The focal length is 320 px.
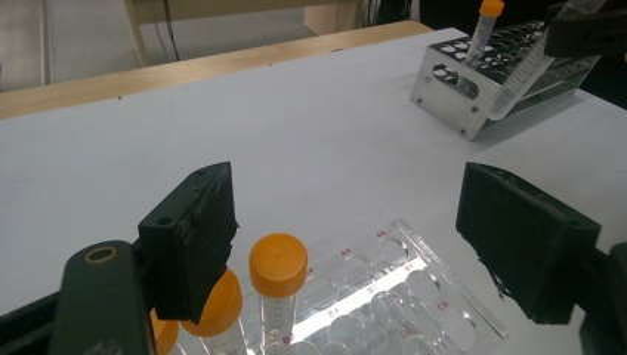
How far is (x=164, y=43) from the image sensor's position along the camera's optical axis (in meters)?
1.521

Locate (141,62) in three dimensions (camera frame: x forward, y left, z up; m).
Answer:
(1.503, 0.806, 0.537)

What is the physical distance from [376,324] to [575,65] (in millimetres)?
450

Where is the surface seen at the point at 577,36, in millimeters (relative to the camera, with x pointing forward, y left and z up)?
(187, -156, 82)

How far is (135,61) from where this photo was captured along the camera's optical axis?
1.779 metres

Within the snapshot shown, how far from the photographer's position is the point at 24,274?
218mm

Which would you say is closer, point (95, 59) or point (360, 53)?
point (360, 53)

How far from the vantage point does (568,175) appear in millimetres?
340

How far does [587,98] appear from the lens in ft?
1.531

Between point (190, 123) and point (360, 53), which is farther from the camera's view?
point (360, 53)

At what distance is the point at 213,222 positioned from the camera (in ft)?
0.258

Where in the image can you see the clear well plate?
(385, 289)

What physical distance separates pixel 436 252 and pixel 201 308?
0.228m

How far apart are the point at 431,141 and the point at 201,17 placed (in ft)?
4.534

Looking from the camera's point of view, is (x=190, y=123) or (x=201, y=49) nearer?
(x=190, y=123)

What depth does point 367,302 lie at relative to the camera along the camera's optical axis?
15.4 centimetres

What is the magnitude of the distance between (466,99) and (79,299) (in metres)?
0.381

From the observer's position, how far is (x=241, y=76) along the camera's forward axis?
0.428 metres
